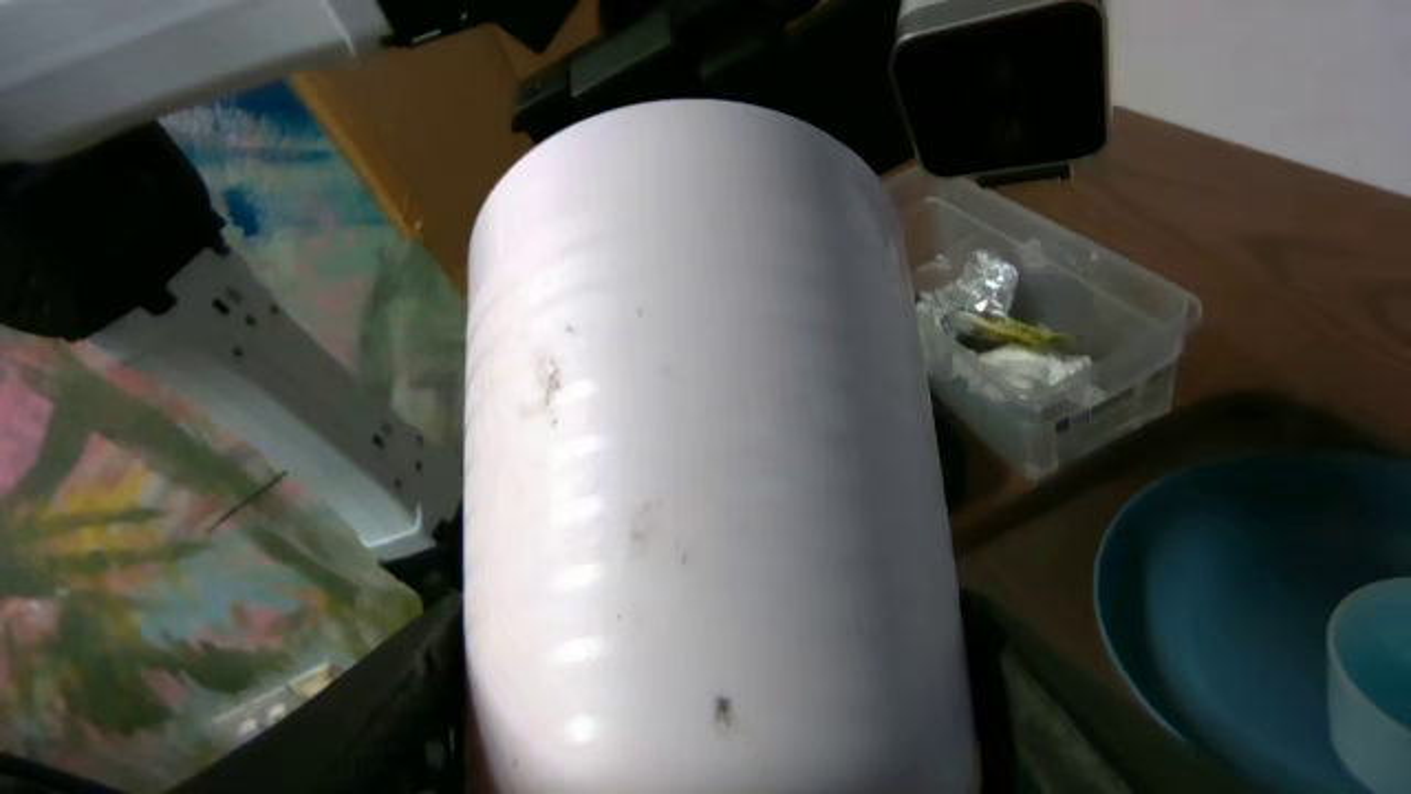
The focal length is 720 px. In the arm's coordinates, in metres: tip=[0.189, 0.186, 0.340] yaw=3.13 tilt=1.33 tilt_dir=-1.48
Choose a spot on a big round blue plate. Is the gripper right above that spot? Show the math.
Big round blue plate: pixel (1257, 537)
Where the gripper would land: (697, 656)
Error right in the picture ≈ 0.207 m
Error up in the picture ≈ 0.210 m
Picture right, in the arm's axes = (cos(yaw), sin(yaw)) = (cos(3.13), sin(3.13)) = (-1.000, 0.012)
Picture up, in the arm's axes = (-sin(yaw), cos(yaw)) = (-0.012, -1.000)
Move = error right × picture right + error up × picture up = 0.207 × (-1.000, 0.012) + 0.210 × (-0.012, -1.000) = (-0.210, -0.208) m
Target = tip + move = (0.189, 0.186) + (-0.210, -0.208) = (-0.021, -0.022) m
Distance to move = √((-0.210)² + (-0.208)²) = 0.296 m
Lined up (within 0.02 m)? 0.296 ≥ 0.02, so no
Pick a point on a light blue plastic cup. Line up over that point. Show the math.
Light blue plastic cup: pixel (1370, 627)
Where the gripper would land: (697, 656)
Error right in the picture ≈ 0.196 m
Error up in the picture ≈ 0.120 m
Picture right, in the arm's axes = (cos(yaw), sin(yaw)) = (cos(3.13), sin(3.13)) = (-1.000, 0.012)
Picture up, in the arm's axes = (-sin(yaw), cos(yaw)) = (-0.012, -1.000)
Move = error right × picture right + error up × picture up = 0.196 × (-1.000, 0.012) + 0.120 × (-0.012, -1.000) = (-0.197, -0.118) m
Target = tip + move = (0.189, 0.186) + (-0.197, -0.118) = (-0.008, 0.068) m
Distance to move = √((-0.197)² + (-0.118)²) = 0.230 m
Already lined up (within 0.02 m)? 0.230 ≥ 0.02, so no
